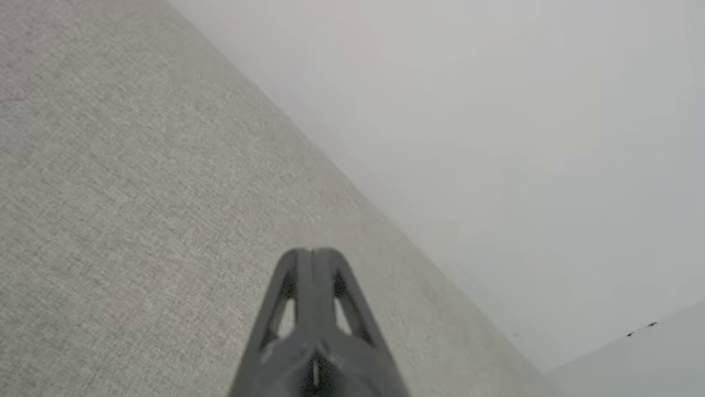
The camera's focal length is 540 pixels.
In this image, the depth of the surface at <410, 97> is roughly 25.6 inches.
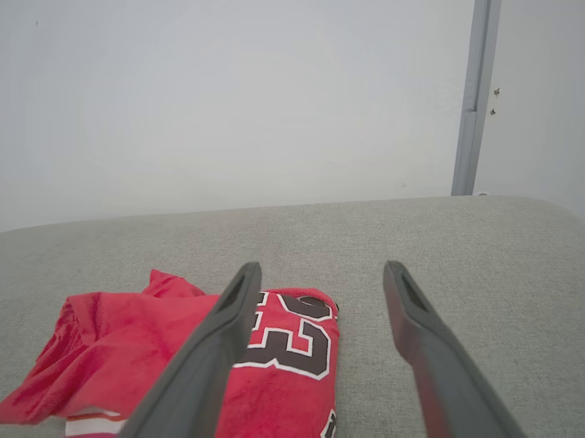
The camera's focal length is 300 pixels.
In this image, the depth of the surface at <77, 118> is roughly 25.8 inches.
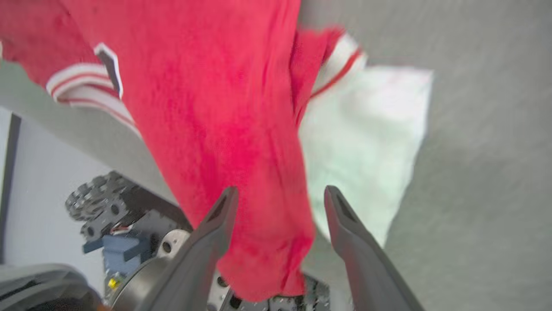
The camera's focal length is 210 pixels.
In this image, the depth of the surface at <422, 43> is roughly 4.5 inches.
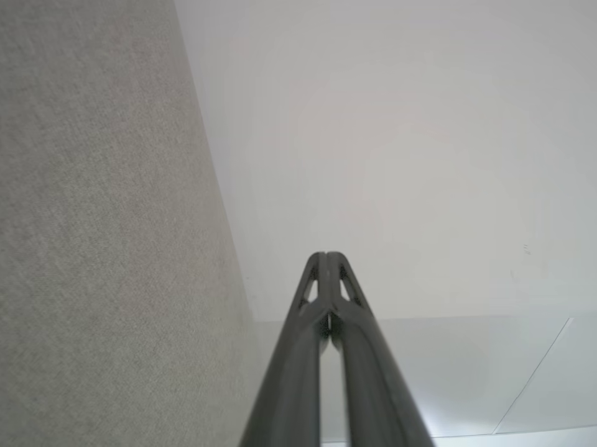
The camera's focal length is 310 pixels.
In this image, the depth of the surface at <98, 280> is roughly 7.9 inches.
